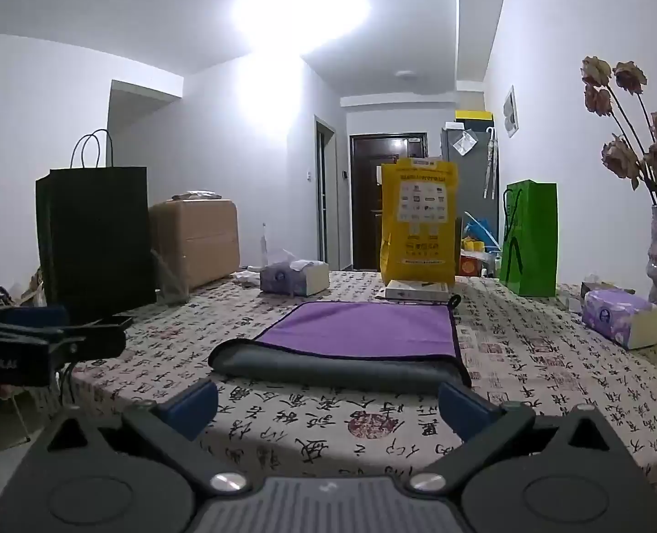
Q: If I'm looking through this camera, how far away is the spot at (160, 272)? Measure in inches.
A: 27.8 inches
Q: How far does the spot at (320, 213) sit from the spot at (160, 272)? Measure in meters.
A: 3.500 meters
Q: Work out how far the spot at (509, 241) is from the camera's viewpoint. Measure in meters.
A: 0.778 meters
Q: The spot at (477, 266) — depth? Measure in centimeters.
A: 208.0 centimeters
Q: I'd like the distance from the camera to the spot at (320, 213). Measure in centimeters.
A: 413.3 centimeters
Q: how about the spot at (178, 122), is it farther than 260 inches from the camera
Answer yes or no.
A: no
